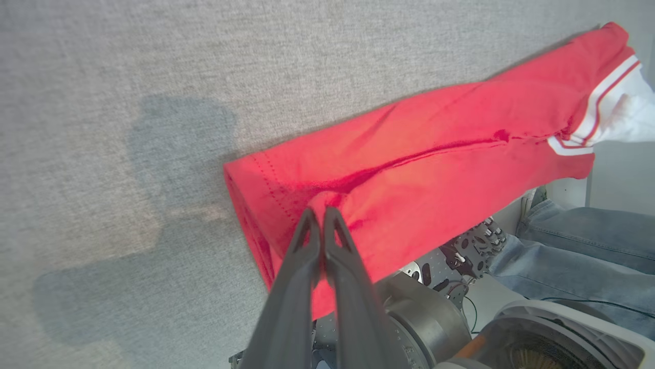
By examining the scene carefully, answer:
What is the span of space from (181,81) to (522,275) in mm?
855

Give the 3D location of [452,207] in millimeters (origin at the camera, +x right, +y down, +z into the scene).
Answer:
(100, 22, 201)

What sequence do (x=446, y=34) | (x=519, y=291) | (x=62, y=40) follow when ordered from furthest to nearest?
(x=519, y=291), (x=446, y=34), (x=62, y=40)

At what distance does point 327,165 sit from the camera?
0.131 metres

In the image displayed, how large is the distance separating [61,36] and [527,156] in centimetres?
31.0

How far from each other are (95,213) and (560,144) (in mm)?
341

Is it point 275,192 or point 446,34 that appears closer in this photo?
point 275,192

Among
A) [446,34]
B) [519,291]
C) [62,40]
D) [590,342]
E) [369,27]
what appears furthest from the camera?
[519,291]

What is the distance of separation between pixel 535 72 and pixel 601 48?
4.18 inches

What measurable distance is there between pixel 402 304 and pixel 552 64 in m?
0.371

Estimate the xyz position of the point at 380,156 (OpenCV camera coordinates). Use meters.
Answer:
(0.032, -0.014, 0.148)

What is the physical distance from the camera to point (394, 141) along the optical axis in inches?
5.90

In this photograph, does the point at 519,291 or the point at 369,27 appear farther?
the point at 519,291

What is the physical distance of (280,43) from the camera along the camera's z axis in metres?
0.119

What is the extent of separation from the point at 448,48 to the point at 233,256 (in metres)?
0.184

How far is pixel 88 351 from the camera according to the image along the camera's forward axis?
0.382ft

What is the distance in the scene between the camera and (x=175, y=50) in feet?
0.338

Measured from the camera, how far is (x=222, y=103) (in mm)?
114

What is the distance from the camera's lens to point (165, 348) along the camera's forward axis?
0.439 ft

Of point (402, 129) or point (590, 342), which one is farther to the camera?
point (590, 342)

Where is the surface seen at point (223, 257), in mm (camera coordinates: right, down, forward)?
(-54, 41, 133)

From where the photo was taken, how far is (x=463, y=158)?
7.23 inches

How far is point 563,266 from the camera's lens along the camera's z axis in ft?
1.915
